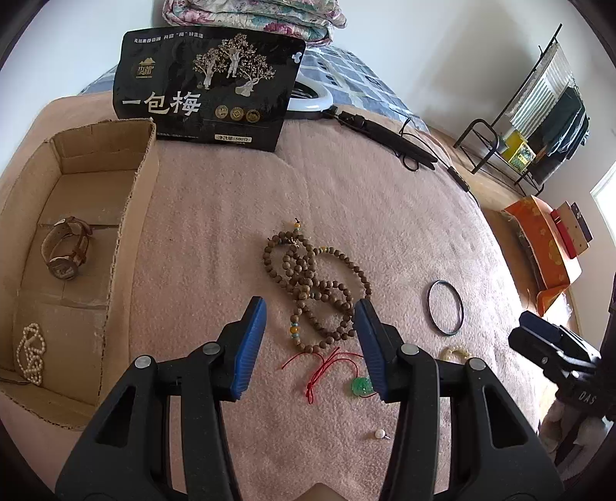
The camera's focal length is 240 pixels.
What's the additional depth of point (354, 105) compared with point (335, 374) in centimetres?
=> 33.6
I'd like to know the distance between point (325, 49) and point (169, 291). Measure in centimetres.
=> 128.1
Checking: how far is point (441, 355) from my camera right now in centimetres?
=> 20.9
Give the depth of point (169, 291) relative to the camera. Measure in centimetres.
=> 16.5
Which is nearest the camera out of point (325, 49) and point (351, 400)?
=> point (351, 400)
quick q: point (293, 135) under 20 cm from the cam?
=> no
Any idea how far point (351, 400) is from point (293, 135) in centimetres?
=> 34.1
